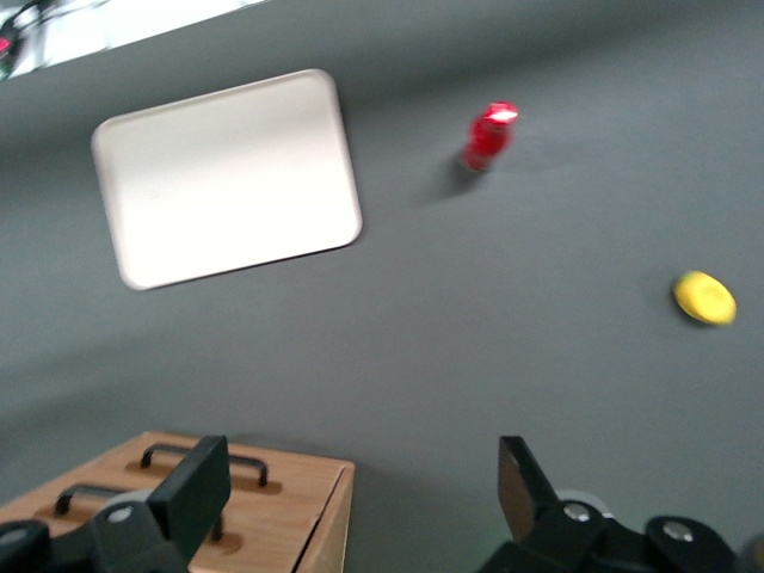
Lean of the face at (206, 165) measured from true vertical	90 deg
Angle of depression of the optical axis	86 deg
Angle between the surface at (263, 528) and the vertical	2 deg
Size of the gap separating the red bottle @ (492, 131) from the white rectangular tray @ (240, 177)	16.2 cm
